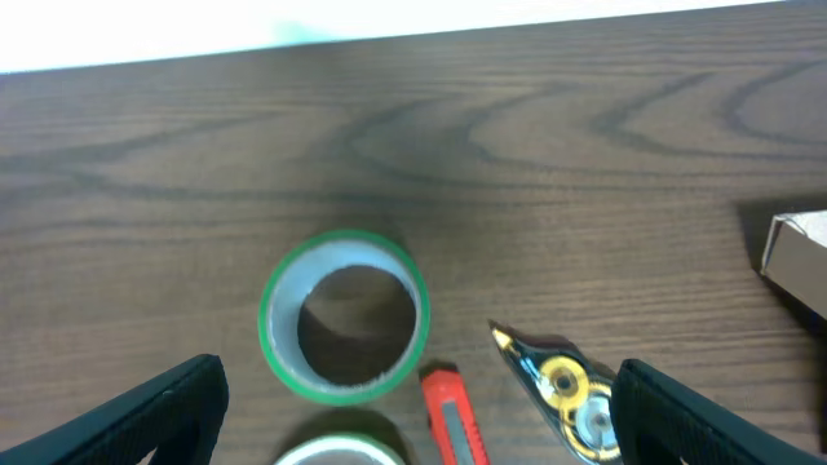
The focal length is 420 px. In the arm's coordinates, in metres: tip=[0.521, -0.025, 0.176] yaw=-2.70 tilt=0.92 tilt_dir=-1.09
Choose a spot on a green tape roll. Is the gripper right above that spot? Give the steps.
Green tape roll: pixel (344, 317)
Spot straight below the gripper: (423, 412)
Offset right in the image ≈ -0.044 m
Offset up in the image ≈ 0.049 m
Image right, in the arm's axes = (cos(yaw), sin(yaw)) = (cos(-2.70), sin(-2.70)) = (-0.904, -0.427)
Image up, in the arm's axes = (-sin(yaw), cos(yaw)) = (0.427, -0.904)
Move = offset right × image right + offset up × image up = -0.044 × (-0.904, -0.427) + 0.049 × (0.427, -0.904) = (0.061, -0.026) m
Goal = tip + move = (0.521, -0.025) + (0.061, -0.026) = (0.582, -0.051) m
Length of the move = √(0.061² + (-0.026)²) = 0.066 m
Lined up (within 0.02 m)? 0.066 ≥ 0.02, so no
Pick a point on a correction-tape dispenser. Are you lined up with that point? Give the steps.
Correction-tape dispenser: pixel (567, 395)
Spot straight below the gripper: (423, 412)
Offset right in the image ≈ 0.075 m
Offset up in the image ≈ 0.008 m
Image right, in the arm's axes = (cos(yaw), sin(yaw)) = (cos(-2.70), sin(-2.70)) = (-0.904, -0.427)
Image up, in the arm's axes = (-sin(yaw), cos(yaw)) = (0.427, -0.904)
Move = offset right × image right + offset up × image up = 0.075 × (-0.904, -0.427) + 0.008 × (0.427, -0.904) = (-0.064, -0.039) m
Goal = tip + move = (0.521, -0.025) + (-0.064, -0.039) = (0.457, -0.064) m
Length of the move = √((-0.064)² + (-0.039)²) = 0.075 m
Lined up (within 0.02 m)? 0.075 ≥ 0.02, so no
